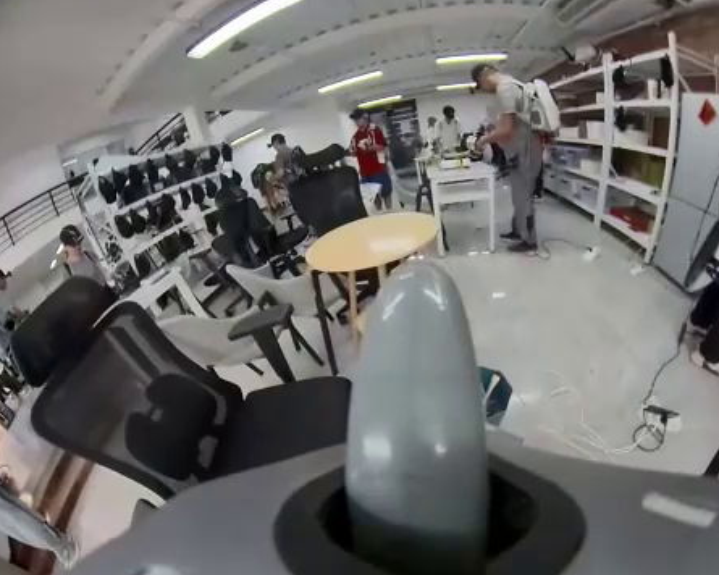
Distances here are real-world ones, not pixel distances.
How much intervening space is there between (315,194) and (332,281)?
73.0 cm

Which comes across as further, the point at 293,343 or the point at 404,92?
the point at 404,92

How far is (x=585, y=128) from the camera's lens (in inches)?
73.52

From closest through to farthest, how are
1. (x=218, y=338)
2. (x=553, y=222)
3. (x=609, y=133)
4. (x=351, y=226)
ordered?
(x=218, y=338), (x=351, y=226), (x=609, y=133), (x=553, y=222)

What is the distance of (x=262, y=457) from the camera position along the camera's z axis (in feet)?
1.991

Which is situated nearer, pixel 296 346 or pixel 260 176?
pixel 296 346

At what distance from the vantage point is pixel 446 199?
2.017 metres

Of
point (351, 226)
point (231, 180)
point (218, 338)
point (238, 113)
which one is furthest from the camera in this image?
point (238, 113)

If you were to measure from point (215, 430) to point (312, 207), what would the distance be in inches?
53.58

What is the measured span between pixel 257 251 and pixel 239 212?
0.382 metres

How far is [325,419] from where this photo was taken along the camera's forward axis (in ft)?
2.123

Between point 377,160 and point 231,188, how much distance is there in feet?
6.163

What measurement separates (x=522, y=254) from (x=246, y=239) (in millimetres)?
2527

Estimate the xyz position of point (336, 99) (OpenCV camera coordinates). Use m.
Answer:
(-0.689, -4.355, 5.075)

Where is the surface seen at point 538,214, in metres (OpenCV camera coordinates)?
(2.393, -1.089, 2.733)

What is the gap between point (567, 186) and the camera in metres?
2.631

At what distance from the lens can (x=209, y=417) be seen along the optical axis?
737mm

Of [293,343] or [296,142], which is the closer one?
[293,343]

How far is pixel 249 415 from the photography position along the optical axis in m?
0.764

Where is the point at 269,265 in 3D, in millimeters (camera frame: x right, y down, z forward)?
(-533, -132, 1444)

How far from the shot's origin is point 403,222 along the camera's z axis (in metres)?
1.123

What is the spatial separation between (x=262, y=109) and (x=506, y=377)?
6036 mm

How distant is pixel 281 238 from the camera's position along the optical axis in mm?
2729
